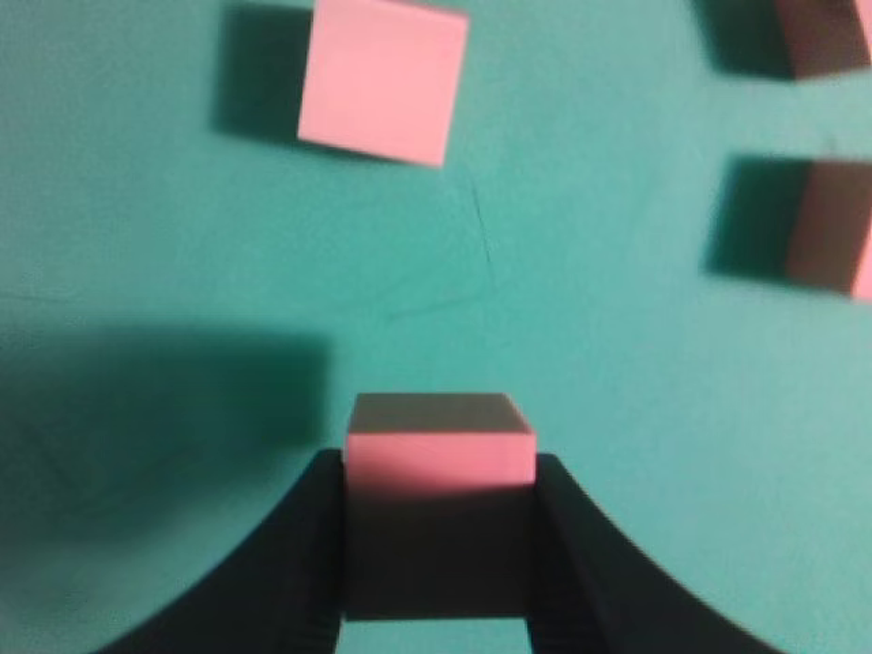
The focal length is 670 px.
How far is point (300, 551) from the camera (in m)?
0.08
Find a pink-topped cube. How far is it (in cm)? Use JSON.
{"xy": [831, 245], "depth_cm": 15.8}
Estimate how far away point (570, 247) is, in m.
0.17
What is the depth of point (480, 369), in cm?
17.9
